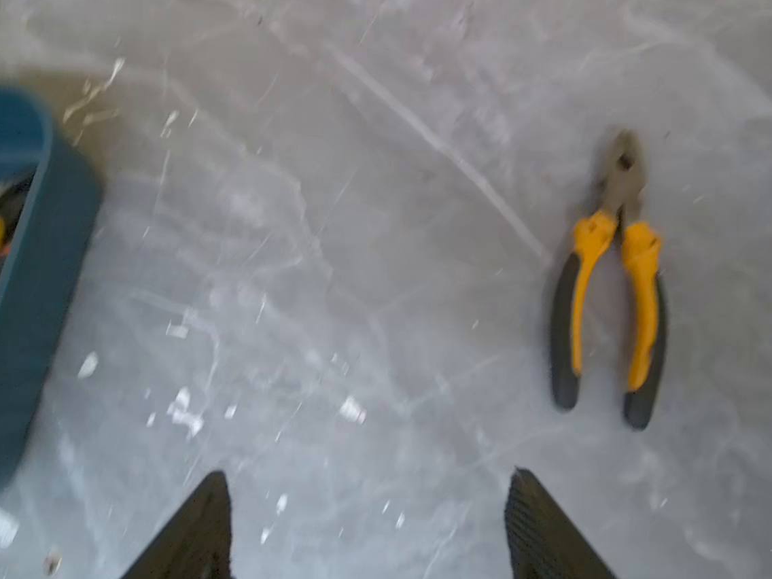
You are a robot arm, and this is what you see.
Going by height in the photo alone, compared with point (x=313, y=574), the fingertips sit higher.
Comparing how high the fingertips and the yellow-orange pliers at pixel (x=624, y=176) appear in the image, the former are lower.
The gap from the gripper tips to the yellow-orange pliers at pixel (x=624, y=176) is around 0.26 meters.
